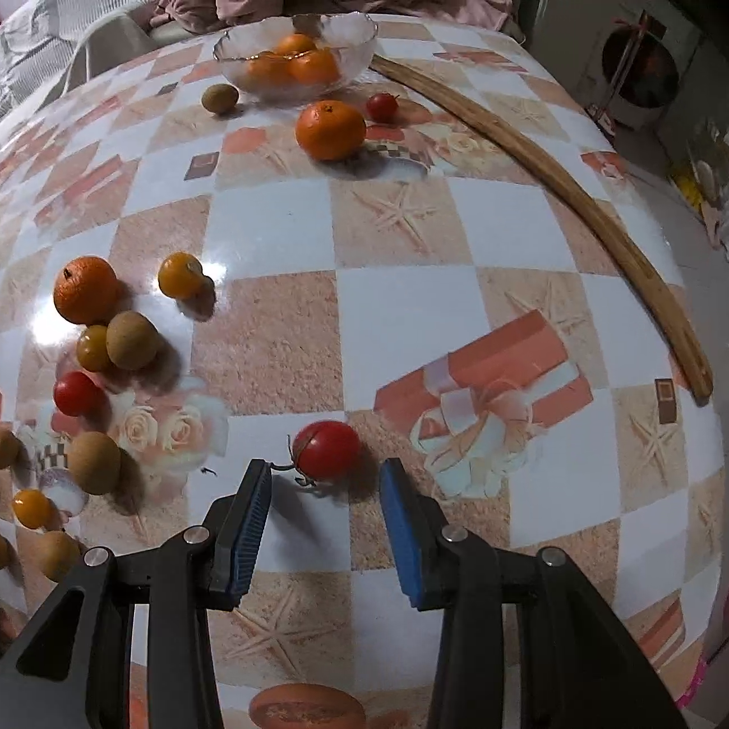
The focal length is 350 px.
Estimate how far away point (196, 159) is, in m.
0.18
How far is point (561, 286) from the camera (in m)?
0.14
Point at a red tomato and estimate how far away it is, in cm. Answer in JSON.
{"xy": [327, 446], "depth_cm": 11.3}
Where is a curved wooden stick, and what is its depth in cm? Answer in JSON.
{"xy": [486, 122], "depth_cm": 15.9}
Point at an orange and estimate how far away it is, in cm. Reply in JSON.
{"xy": [330, 130], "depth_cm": 14.3}
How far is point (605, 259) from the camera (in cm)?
14.1
